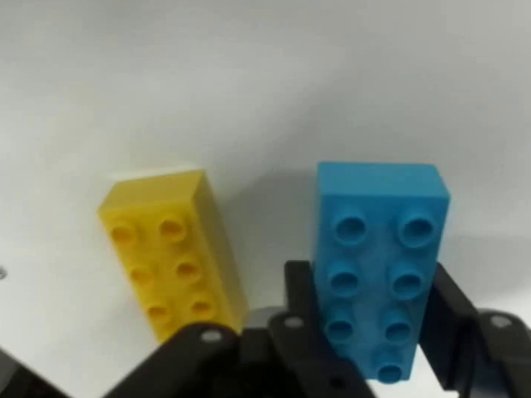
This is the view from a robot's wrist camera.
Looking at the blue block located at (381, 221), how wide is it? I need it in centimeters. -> 3.2 cm.
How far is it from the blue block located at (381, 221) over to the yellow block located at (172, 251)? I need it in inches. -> 2.5 in.
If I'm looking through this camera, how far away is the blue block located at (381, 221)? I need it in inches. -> 5.4 in.
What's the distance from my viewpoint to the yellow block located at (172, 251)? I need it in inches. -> 6.5 in.
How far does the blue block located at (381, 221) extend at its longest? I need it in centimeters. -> 6.3 cm.
